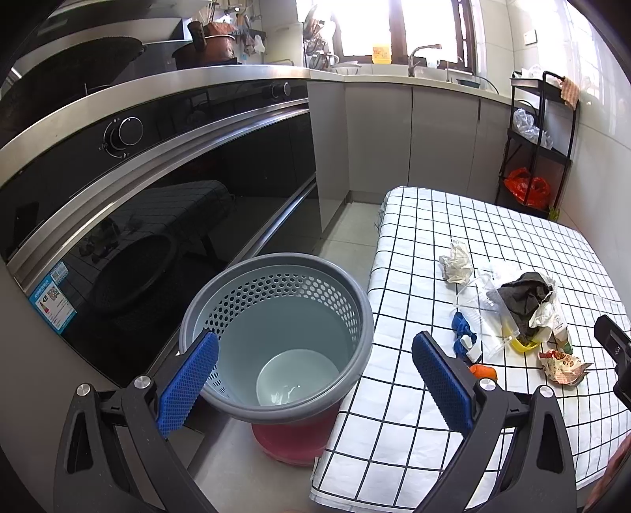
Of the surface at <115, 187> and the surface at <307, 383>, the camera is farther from the surface at <307, 383>.
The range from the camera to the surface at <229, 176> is 45.6 cm.
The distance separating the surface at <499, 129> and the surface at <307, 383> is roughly 137.4 cm.
